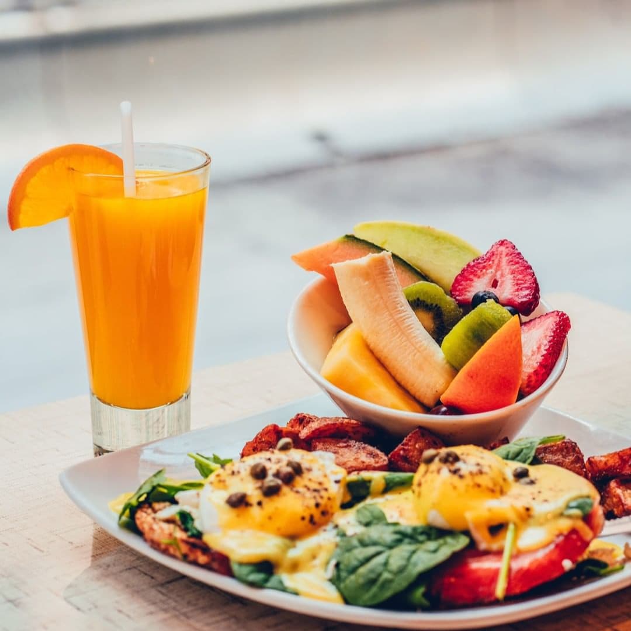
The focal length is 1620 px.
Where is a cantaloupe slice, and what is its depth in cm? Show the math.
Position in the image: (349, 252)
Endpoints: (293, 255), (426, 278)
Span in pixels = √((426 − 293)² + (278 − 255)²) = 135 px
True span ≈ 6.7 cm
Depth = focal length × true span ÷ span in pixels = 1620 × 6.7 ÷ 135 = 80.4 cm
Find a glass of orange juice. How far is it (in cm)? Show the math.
Position in the image: (139, 292)
Endpoints: (132, 443), (147, 146)
Span in pixels = √((147 − 132)² + (443 − 146)²) = 297 px
True span ≈ 13.9 cm
Depth = focal length × true span ÷ span in pixels = 1620 × 13.9 ÷ 297 = 75.8 cm
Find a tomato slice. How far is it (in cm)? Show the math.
Position in the image: (522, 574)
Endpoints: (431, 592), (600, 530)
Span in pixels = √((600 − 431)² + (592 − 530)²) = 180 px
True span ≈ 6.8 cm
Depth = focal length × true span ÷ span in pixels = 1620 × 6.8 ÷ 180 = 61.2 cm
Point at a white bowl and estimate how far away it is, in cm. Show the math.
Position in the image: (452, 430)
Endpoints: (288, 329), (553, 432)
Span in pixels = √((553 − 288)² + (432 − 329)²) = 284 px
True span ≈ 12.8 cm
Depth = focal length × true span ÷ span in pixels = 1620 × 12.8 ÷ 284 = 73.0 cm
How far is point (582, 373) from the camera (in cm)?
87.6
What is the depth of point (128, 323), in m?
0.754
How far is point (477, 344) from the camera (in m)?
0.734
